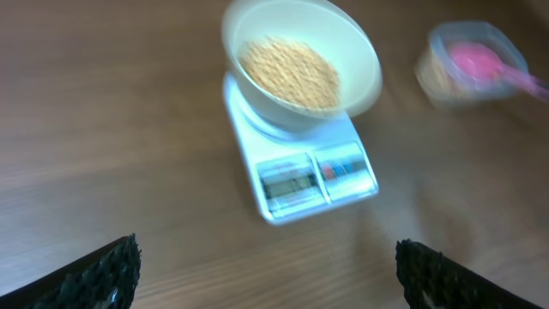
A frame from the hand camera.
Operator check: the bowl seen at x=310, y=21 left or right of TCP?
Looks like right.

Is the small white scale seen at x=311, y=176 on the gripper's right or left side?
Hmm, right.

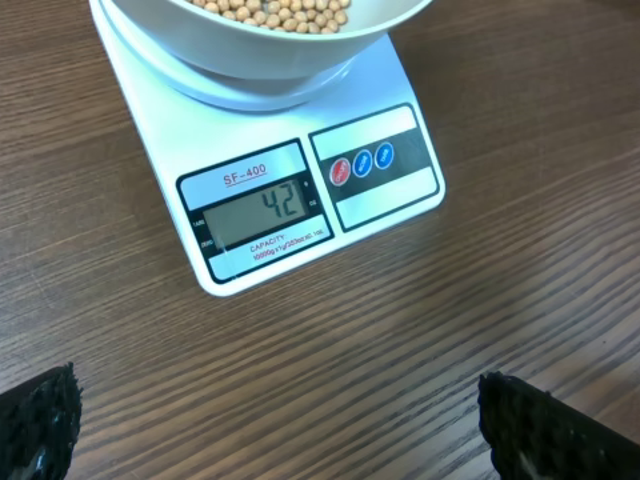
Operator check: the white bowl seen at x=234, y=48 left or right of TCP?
Looks like left.

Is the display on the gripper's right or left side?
Hmm, left.

